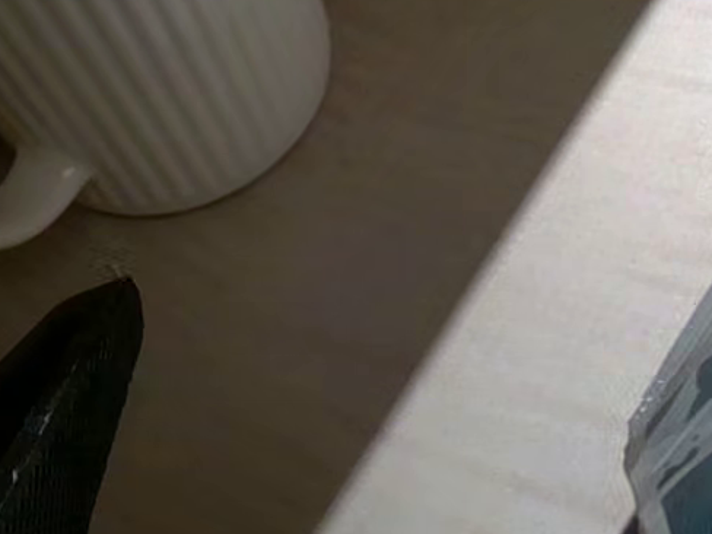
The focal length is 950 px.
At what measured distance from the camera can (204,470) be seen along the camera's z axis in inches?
8.67

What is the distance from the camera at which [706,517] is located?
0.507ft

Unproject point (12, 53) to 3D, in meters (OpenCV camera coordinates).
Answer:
(-0.069, -0.043, 0.201)

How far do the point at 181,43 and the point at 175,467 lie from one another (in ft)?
0.312

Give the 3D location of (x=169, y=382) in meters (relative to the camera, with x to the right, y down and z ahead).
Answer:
(-0.045, 0.029, 0.233)

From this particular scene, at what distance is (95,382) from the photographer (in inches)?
4.15

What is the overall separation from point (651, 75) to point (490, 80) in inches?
1.65

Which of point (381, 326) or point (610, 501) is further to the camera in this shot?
point (381, 326)

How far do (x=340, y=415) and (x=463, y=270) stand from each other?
46 mm

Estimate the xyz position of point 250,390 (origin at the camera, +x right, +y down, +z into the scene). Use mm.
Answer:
(-25, 30, 228)

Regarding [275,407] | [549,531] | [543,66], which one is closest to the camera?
[549,531]

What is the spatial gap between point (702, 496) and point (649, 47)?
0.143m

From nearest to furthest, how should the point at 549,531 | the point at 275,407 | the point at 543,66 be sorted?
the point at 549,531
the point at 275,407
the point at 543,66

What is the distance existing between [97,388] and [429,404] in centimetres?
12.1

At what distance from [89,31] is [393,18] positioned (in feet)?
0.345

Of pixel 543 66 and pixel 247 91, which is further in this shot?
pixel 543 66

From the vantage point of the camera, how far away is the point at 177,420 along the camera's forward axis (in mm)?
228

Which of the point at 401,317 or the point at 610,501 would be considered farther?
the point at 401,317

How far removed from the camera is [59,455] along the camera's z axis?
0.314 ft

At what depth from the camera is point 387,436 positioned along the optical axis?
0.214 metres

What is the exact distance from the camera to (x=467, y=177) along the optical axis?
0.245 m

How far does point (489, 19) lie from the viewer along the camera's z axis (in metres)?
0.270

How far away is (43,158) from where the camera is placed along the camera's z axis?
232 mm
